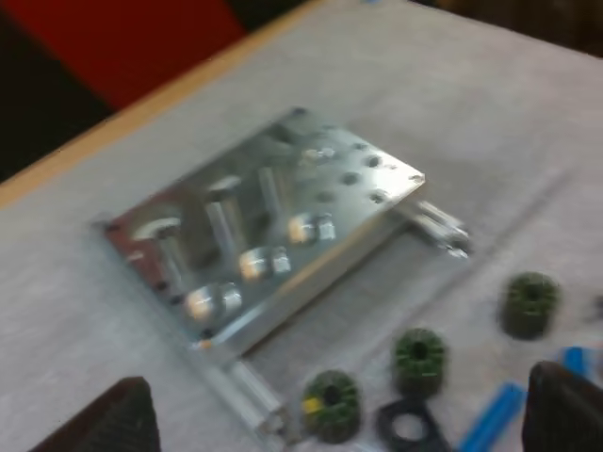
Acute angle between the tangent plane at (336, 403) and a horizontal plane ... 0°
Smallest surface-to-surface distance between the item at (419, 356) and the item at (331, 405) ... 0.03 m
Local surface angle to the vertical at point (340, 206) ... 89°
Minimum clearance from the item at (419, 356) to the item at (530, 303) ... 0.06 m
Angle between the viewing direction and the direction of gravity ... 44°
